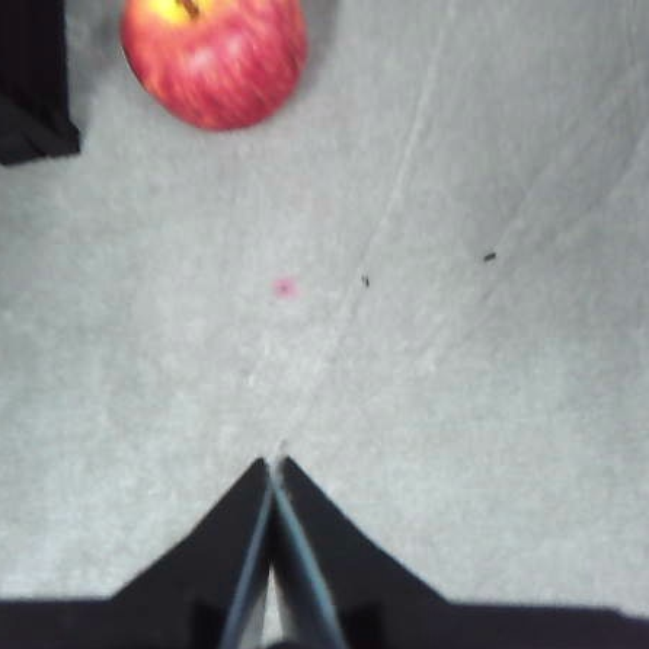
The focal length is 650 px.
**Question:** How far off are the gripper fingertips from the apple in m?
**Answer:** around 0.187 metres

